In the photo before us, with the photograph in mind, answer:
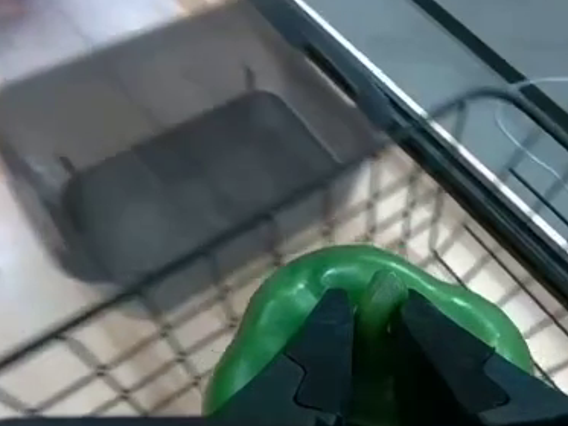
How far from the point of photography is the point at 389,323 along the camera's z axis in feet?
0.321

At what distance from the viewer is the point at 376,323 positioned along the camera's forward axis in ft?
0.338

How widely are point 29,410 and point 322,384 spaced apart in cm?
26.9

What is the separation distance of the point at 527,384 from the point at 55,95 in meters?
0.304

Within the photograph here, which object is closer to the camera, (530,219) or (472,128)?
(530,219)

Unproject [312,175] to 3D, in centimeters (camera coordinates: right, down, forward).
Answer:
(2.2, -2.6, 35.5)

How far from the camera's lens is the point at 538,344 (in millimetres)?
296

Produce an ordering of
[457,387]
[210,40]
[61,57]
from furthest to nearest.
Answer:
[61,57], [210,40], [457,387]

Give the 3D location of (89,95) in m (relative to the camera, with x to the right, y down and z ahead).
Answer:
(-0.117, -0.071, 0.315)

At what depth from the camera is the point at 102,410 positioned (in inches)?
10.93

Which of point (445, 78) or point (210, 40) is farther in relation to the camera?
point (445, 78)

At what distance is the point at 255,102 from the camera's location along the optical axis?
1.268ft

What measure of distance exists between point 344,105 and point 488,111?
4.227ft

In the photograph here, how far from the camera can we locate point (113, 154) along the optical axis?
0.359 meters

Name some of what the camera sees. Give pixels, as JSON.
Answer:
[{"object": "green pepper", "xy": [358, 335]}]

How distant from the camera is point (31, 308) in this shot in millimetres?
306

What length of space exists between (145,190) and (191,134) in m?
0.055

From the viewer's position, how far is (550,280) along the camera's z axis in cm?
31.2
